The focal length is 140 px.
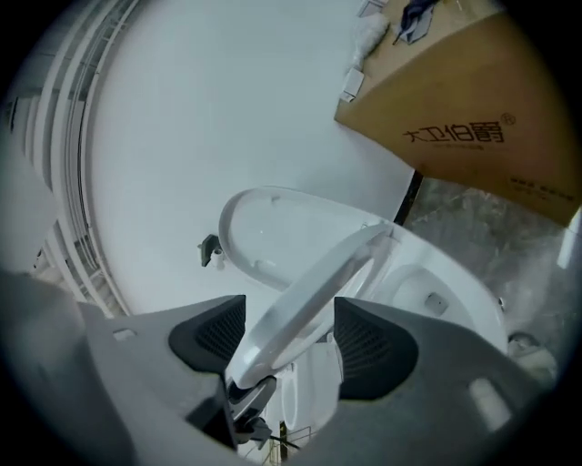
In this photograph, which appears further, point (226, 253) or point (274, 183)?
point (274, 183)

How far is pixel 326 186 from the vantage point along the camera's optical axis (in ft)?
2.053

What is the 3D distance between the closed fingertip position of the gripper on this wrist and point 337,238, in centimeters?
39.2

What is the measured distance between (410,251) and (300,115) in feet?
2.154

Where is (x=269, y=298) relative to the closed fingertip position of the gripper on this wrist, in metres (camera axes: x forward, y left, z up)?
(0.800, 0.135, -0.423)

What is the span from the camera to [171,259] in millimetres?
751

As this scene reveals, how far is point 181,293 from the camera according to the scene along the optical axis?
87.7cm

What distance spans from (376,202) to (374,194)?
4.8cm

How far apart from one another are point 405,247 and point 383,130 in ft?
1.451

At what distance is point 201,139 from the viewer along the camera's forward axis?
0.505 meters

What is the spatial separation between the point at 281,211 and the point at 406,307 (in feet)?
1.884

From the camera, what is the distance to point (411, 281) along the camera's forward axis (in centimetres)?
35.9

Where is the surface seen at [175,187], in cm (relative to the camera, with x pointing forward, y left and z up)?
(58.2, 59.5, 22.7)

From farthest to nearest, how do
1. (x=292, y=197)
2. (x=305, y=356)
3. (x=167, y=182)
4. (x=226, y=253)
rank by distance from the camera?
1. (x=305, y=356)
2. (x=167, y=182)
3. (x=226, y=253)
4. (x=292, y=197)

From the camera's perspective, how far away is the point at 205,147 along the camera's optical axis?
523 mm

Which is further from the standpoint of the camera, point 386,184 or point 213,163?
point 386,184

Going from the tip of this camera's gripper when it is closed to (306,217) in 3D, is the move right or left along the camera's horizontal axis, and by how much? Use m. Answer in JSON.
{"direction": "right", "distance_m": 0.060}

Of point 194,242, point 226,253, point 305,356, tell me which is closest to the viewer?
point 226,253

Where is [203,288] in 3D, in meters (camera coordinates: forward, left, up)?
(0.856, 0.624, -0.416)

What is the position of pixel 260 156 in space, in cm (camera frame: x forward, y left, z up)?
(55.8, 12.9, 33.3)

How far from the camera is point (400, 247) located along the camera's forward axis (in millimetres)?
328

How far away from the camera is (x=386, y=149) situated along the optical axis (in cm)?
55.4

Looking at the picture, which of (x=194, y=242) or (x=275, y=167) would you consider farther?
(x=194, y=242)

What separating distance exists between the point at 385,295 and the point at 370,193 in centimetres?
50.1

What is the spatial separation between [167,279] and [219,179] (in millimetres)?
895

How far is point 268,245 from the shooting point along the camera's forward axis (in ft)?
1.626

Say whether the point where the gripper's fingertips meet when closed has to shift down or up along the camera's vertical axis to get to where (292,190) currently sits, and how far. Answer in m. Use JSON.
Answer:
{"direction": "up", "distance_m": 0.176}
